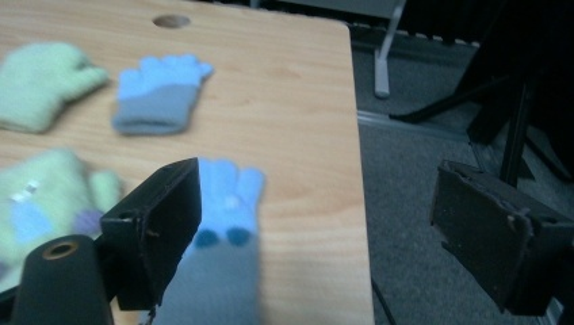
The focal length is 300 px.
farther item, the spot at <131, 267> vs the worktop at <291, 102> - the worktop at <291, 102>
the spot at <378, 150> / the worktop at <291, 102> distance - 956mm
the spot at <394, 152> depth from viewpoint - 1187mm
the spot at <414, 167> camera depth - 1141mm
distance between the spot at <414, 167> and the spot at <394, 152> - 98mm
